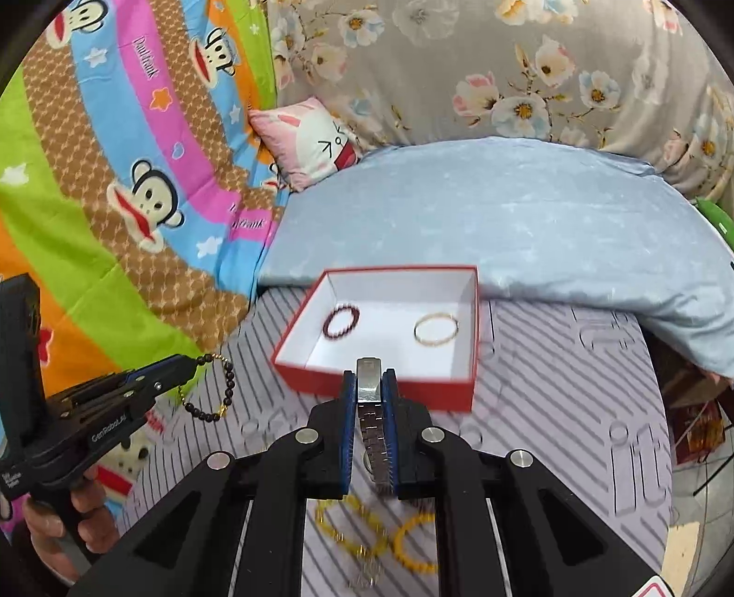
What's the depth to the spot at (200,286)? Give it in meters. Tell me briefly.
About 0.499 metres.
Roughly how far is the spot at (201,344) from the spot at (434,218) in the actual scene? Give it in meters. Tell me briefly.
Roughly 0.519 metres in a straight line.
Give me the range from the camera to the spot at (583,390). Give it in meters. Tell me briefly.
It's about 0.246 metres away.
